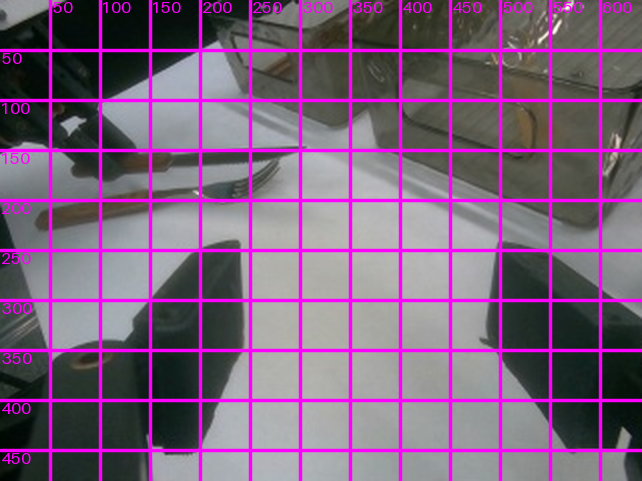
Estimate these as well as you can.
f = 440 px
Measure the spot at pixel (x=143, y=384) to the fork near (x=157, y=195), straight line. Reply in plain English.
0.273 metres

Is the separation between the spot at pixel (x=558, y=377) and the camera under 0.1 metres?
Yes.

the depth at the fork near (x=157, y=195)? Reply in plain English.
It's roughly 0.318 metres from the lens.

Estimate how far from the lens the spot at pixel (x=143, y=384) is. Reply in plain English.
About 0.067 metres from the camera.

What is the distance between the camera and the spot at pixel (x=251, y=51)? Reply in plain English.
Estimated at 0.351 metres.

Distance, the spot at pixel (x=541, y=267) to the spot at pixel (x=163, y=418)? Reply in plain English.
0.074 metres

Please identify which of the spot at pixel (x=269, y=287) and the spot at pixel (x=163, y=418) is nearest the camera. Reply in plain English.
Looks like the spot at pixel (x=163, y=418).

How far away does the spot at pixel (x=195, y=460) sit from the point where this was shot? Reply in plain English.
0.185 metres or so.

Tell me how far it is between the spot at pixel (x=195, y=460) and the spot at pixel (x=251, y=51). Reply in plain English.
Approximately 0.297 metres.

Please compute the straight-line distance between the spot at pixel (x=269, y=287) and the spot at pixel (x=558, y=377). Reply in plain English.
0.180 metres or so.

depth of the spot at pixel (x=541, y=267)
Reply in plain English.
Around 0.085 metres.

